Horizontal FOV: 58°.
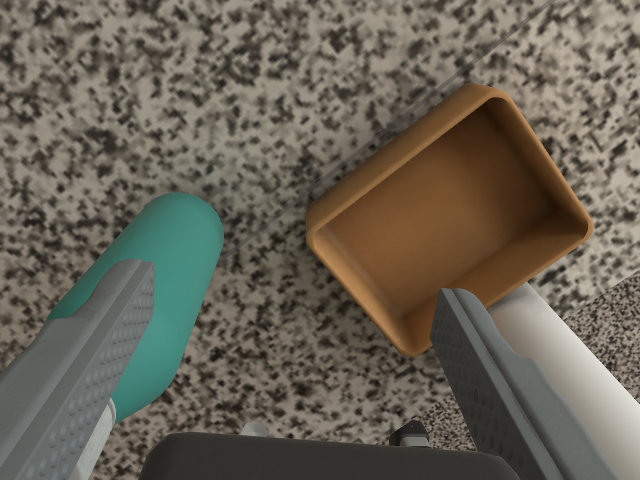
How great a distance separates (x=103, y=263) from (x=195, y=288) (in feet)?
0.144

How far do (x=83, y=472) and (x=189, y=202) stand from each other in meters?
0.201

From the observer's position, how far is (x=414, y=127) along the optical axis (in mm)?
356

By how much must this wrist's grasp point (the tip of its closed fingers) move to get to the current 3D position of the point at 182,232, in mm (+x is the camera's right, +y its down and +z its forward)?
(-65, -22, 136)

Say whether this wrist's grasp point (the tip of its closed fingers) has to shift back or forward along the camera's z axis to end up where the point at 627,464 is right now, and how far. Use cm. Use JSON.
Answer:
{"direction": "forward", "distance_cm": 5.3}

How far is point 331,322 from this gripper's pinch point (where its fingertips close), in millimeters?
254

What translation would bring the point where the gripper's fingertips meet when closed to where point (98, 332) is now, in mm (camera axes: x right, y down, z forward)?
(-40, 2, -45)

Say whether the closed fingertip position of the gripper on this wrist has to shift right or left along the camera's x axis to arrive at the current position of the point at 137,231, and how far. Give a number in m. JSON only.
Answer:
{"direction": "left", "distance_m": 0.085}

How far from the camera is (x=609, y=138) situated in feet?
1.242

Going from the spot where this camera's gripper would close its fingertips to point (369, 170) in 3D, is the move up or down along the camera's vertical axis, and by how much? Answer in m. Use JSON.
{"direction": "up", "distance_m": 0.059}

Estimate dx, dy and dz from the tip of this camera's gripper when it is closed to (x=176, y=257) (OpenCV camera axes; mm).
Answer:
(-62, -9, 108)

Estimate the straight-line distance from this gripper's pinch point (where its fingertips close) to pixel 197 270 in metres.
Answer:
0.132

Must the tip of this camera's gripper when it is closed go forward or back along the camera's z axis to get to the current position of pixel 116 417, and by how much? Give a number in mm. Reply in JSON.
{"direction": "forward", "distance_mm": 36}

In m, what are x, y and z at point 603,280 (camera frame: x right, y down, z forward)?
(0.202, 0.029, 0.413)

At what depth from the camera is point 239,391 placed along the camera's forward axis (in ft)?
1.425

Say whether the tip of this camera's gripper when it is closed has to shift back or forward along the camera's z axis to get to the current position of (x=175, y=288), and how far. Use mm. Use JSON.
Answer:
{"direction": "forward", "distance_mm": 85}

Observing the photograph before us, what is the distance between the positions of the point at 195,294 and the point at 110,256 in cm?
4.2

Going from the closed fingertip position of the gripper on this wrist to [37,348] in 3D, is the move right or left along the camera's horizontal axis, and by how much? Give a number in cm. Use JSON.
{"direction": "left", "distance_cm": 4.9}

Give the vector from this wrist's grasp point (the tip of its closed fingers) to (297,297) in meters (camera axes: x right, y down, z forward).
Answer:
(-0.009, 0.023, 0.242)

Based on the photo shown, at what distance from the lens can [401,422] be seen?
1.470 feet
